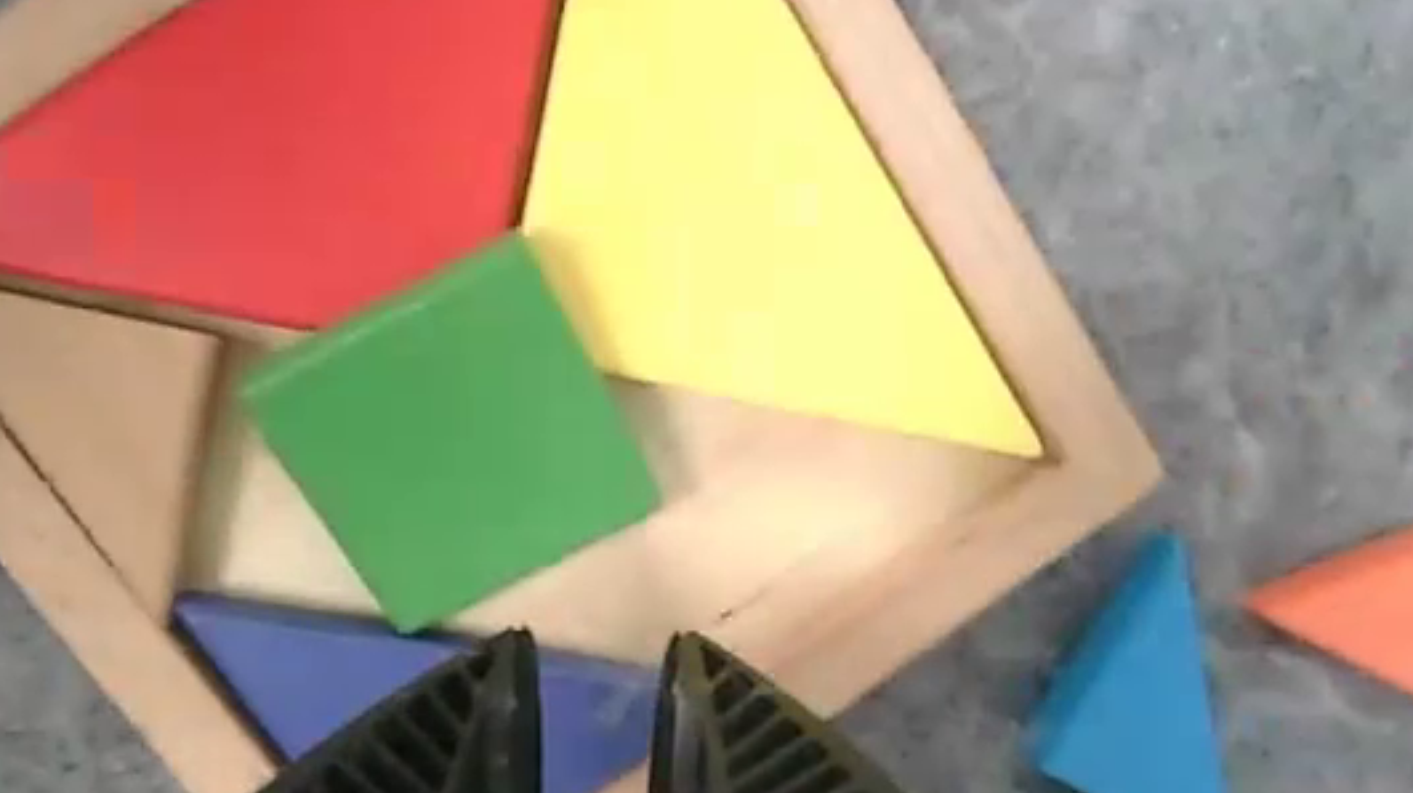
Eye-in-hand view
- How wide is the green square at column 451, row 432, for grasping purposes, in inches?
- 1.4 in, roughly.
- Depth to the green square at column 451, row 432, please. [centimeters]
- The green square at column 451, row 432 sits about 13.6 cm away.
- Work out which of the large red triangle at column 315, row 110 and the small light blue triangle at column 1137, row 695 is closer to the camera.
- The nearer one is the large red triangle.
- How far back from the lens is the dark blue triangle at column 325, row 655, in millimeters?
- I'd say 142 mm.
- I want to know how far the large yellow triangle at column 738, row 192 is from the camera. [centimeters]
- Around 14.0 cm.
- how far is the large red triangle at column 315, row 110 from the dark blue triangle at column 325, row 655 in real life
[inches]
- roughly 2.4 in
